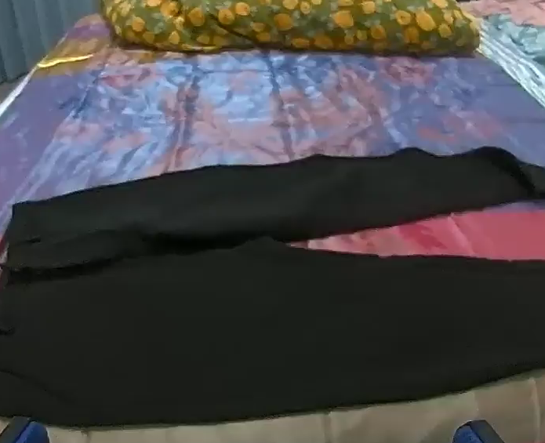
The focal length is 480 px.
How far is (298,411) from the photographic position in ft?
1.267

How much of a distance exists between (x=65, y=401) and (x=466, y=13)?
1285mm

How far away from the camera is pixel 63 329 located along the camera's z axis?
45.6 cm

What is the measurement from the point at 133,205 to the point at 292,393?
0.353 meters

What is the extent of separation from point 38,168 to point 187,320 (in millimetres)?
473

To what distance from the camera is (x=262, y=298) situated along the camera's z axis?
1.593 feet

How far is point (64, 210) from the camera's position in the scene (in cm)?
63.5

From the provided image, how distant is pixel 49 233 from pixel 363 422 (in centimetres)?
45.8

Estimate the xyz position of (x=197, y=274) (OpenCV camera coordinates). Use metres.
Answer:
(-0.081, 0.056, 0.513)

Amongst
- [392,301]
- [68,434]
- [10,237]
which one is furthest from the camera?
[10,237]

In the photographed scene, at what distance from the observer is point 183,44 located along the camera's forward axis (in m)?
1.201

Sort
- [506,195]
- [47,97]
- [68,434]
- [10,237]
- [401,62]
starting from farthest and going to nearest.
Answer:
[401,62], [47,97], [506,195], [10,237], [68,434]

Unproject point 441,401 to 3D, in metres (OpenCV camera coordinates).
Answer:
(0.155, 0.158, 0.395)

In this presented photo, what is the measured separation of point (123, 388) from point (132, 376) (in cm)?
1.5

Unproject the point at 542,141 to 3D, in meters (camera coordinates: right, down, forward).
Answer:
(0.539, -0.174, 0.855)

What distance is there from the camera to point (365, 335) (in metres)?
0.452

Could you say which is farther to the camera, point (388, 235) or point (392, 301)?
point (388, 235)

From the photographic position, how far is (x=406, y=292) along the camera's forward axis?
0.497m

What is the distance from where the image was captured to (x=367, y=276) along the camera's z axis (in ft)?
1.690

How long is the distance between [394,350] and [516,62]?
1.146 metres

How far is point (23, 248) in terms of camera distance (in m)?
0.567

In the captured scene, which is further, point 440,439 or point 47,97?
point 47,97

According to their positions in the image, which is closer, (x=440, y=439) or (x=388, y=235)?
(x=440, y=439)
